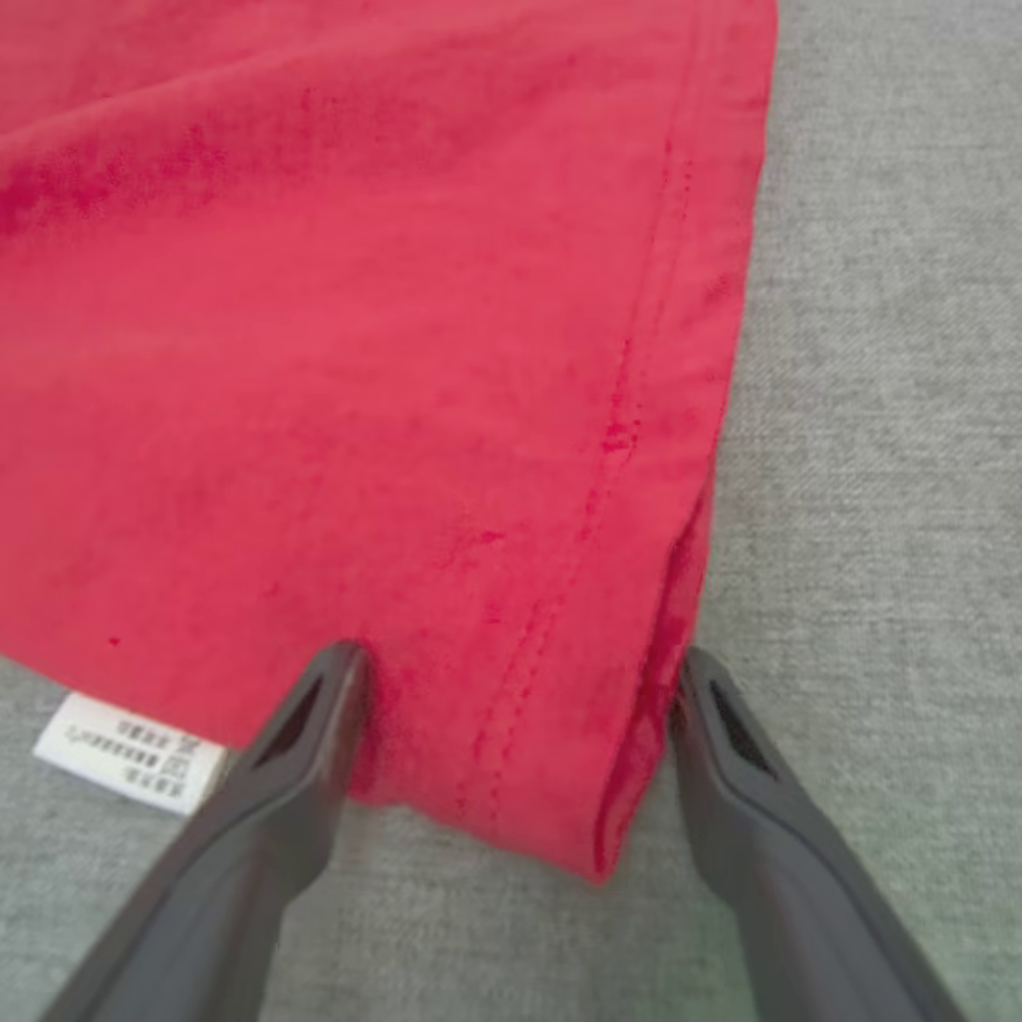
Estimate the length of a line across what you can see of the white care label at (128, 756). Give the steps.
True size ≈ 1.1 cm
Edges: (115, 793), (143, 718)
Size in the image = √((143 - 115)² + (793 - 718)²) = 80 px
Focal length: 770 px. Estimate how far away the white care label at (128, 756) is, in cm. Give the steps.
Distance = focal length · true size / size in the image = 770 · 1.1 / 80 = 10.6 cm
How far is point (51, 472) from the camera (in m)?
0.12
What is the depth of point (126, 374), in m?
0.13
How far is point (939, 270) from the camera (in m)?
0.13
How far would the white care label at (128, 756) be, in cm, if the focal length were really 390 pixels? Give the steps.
Distance = focal length · true size / size in the image = 390 · 1.1 / 80 = 5.4 cm
